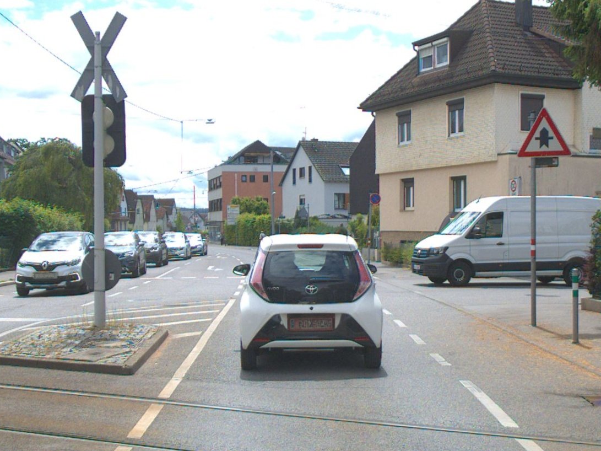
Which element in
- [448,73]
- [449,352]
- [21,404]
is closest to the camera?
[21,404]

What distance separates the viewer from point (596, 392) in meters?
8.63

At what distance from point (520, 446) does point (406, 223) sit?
3323 centimetres

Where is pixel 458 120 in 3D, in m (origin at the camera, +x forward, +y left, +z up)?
(35.87, -6.36, 4.02)

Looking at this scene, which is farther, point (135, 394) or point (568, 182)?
point (568, 182)

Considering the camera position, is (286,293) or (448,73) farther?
(448,73)

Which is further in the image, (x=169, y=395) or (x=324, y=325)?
(x=324, y=325)

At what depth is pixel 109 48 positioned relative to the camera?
12.9 meters

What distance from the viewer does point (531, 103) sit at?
34.3 meters

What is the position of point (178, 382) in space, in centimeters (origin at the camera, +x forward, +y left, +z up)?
(933, 128, -157)

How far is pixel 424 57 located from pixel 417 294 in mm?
18004

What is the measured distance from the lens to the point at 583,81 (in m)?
14.9

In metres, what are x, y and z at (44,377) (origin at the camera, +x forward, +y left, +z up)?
(9.53, 2.75, -1.56)

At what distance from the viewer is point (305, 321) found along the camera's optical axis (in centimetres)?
937

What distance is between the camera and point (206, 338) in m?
12.5

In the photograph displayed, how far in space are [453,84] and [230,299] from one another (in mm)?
18059

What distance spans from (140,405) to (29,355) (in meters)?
2.95

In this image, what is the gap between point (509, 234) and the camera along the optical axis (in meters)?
25.8

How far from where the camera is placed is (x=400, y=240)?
40155mm

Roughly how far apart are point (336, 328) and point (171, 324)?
5334 millimetres

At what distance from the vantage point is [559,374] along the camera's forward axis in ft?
31.5

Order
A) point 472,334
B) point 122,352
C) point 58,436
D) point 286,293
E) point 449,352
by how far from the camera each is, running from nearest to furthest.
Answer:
point 58,436, point 286,293, point 122,352, point 449,352, point 472,334

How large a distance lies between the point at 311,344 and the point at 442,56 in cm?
3020
